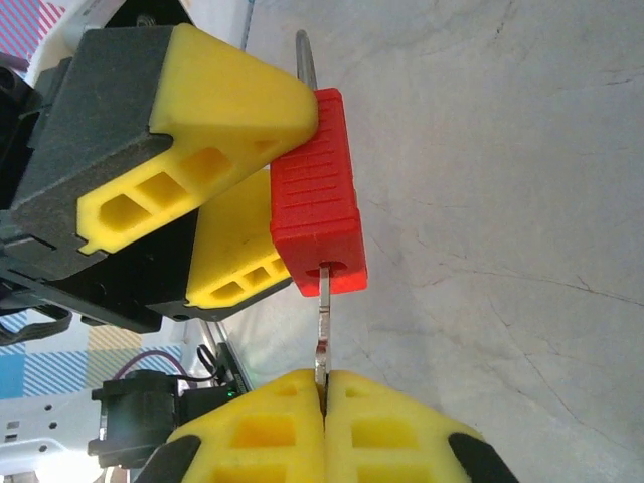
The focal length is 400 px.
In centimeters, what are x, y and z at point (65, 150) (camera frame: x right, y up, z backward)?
(-5.3, 1.9, -8.2)

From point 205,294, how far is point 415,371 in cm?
14.8

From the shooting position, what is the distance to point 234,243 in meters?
0.13

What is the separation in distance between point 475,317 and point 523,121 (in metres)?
0.10

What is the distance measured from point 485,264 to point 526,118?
0.07 metres

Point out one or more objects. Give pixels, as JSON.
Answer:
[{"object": "key", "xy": [323, 307]}]

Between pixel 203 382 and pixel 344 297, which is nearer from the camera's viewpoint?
pixel 344 297

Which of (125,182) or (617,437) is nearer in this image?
(125,182)

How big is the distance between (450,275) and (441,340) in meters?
0.04

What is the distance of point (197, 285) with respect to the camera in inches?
5.12

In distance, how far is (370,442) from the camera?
7.1cm

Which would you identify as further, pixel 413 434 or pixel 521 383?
pixel 521 383

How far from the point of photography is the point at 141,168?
8.3 centimetres

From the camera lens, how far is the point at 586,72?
0.525 feet

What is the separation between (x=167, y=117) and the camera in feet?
0.26

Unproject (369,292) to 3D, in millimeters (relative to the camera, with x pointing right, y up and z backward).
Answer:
(36, -34, -273)

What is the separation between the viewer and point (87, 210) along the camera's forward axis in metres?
0.09

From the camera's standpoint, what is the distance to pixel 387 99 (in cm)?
27.1
